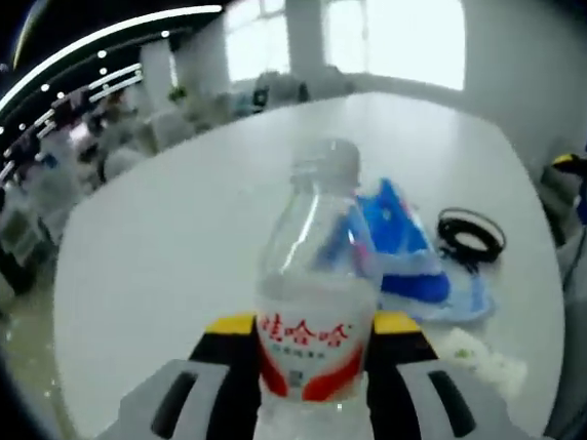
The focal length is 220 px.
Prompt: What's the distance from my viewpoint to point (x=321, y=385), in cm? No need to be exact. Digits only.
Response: 7

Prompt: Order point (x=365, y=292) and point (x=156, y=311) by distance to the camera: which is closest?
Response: point (x=365, y=292)

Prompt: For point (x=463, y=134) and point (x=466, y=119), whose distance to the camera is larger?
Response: point (x=466, y=119)

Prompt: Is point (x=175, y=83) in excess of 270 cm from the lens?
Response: yes

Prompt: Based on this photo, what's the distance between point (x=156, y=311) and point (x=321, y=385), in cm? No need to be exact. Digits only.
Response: 23

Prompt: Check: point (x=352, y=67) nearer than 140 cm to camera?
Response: no

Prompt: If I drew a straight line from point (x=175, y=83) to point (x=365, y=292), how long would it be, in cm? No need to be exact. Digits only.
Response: 612

